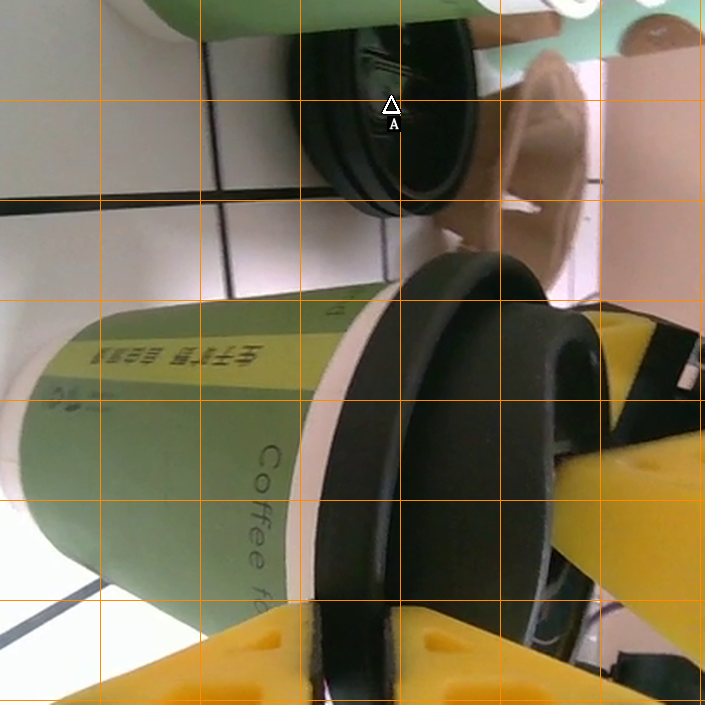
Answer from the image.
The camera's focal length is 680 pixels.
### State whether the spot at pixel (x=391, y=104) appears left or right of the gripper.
right

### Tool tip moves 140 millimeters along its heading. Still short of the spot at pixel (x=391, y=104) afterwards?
Yep

